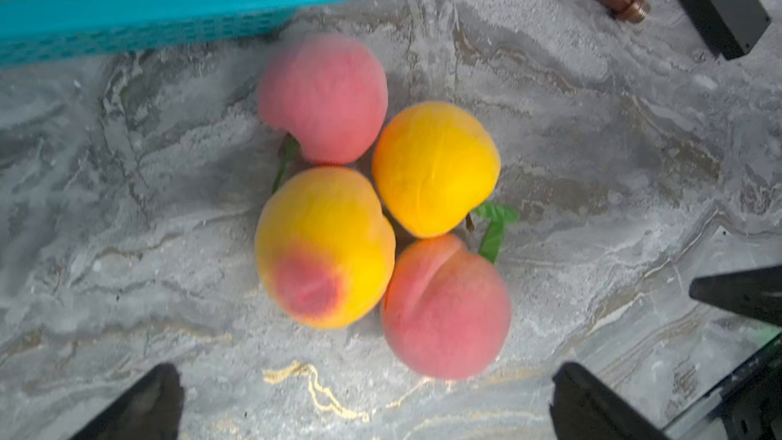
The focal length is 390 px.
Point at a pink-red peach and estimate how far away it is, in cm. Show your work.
Location: (446, 302)
Opposite edges: (405, 362), (484, 259)
Size in pixels = √((484 − 405)² + (362 − 259)²) = 130 px
Real size ≈ 7.0 cm
Distance = focal length × real size / size in pixels = 390 × 7.0 / 130 = 21.0 cm
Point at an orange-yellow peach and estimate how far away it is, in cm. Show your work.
Location: (322, 232)
Opposite edges: (290, 179), (357, 319)
Size in pixels = √((357 − 290)² + (319 − 179)²) = 155 px
Real size ≈ 7.7 cm
Distance = focal length × real size / size in pixels = 390 × 7.7 / 155 = 19.4 cm
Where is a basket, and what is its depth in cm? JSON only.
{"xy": [17, 31], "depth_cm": 13.3}
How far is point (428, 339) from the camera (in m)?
0.204
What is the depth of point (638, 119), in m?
0.367
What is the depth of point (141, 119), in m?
0.238
